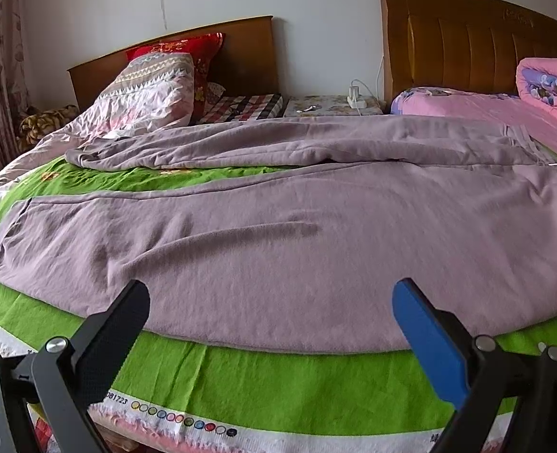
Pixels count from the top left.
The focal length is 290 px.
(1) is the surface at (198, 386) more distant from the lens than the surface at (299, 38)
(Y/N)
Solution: N
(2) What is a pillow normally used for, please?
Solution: Resting the head while sleeping
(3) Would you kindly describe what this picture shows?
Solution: A greyish-purple piece of clothing or fabric is spread over a bright green cover, with dark gripper fingers in the foreground and wooden headboards, pillows and bedding behind.
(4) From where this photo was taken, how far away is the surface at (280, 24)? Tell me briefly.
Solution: About 1333mm from the camera.
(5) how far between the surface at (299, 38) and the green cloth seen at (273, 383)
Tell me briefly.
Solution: 1652mm
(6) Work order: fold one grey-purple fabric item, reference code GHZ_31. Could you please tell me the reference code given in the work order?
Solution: GHZ_31
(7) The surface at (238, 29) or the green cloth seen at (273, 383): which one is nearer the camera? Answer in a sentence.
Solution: The nearer one is the green cloth seen at (273, 383).
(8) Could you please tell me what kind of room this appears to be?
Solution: A bedroom
